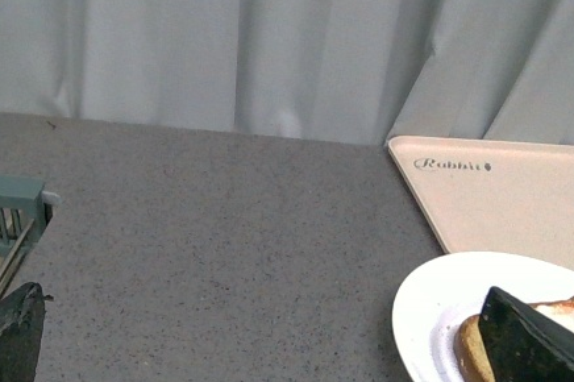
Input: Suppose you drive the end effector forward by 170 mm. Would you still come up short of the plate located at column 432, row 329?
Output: yep
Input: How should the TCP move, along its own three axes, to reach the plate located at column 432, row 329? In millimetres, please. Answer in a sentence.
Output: Move the gripper 163 mm to the right, 214 mm down and 222 mm forward.
